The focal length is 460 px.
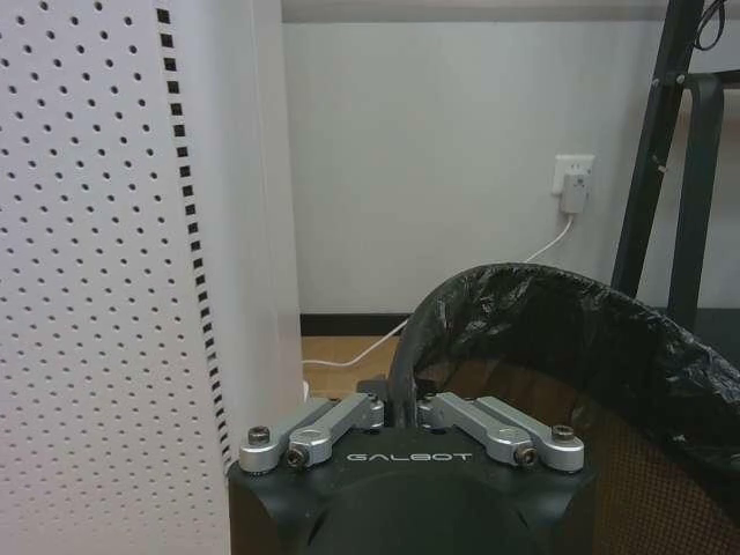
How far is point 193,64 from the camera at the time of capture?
12.02 inches

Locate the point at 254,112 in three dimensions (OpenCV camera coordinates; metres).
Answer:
(-0.104, -0.151, 0.404)

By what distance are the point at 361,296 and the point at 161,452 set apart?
707 mm

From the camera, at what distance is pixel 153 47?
0.288 meters

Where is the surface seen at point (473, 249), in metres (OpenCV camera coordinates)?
(0.233, -0.076, 1.039)

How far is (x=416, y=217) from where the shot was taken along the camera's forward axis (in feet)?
3.316

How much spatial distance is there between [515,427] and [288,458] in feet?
0.230

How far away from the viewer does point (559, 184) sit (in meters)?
0.976

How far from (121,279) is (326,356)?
27.66 inches

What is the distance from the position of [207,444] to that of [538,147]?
0.860m

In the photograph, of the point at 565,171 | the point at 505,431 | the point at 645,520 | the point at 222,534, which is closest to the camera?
the point at 505,431

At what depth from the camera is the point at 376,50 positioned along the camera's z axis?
0.883 metres

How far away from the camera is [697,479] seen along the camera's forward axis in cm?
25.8

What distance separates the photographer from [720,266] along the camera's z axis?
1.058m

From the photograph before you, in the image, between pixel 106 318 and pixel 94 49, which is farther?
pixel 106 318

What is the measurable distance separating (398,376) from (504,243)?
89.5 cm

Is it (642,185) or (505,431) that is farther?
(642,185)

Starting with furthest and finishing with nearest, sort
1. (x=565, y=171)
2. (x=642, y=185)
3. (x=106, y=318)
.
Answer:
(x=565, y=171), (x=642, y=185), (x=106, y=318)

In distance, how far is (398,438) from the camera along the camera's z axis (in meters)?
0.143

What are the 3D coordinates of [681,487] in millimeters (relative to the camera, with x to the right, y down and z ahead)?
(181, 120, 263)

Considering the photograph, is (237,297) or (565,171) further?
(565,171)

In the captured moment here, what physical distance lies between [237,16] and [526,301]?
30.6 centimetres

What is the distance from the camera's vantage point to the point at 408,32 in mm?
872
